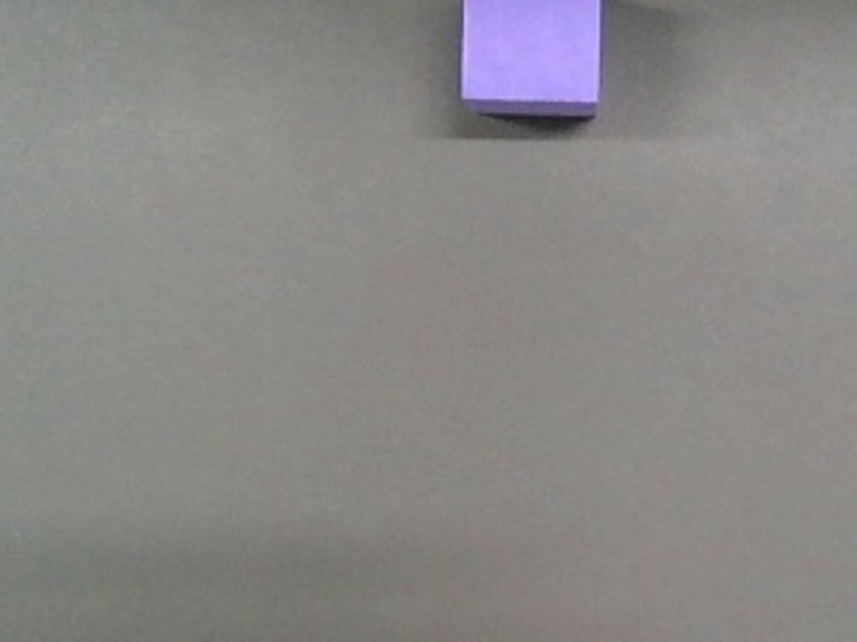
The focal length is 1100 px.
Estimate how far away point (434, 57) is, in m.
0.541
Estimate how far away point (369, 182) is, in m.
0.551
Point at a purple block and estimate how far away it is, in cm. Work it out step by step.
Position in the image: (530, 52)
Opposite edges: (465, 36), (598, 41)
Size in pixels = sqrt((598 - 465)**2 + (41 - 36)**2) = 133 px
Actual size ~ 5.9 cm
Depth = focal length * actual size / size in pixels = 1100 * 5.9 / 133 = 48.8 cm
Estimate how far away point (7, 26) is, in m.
0.541
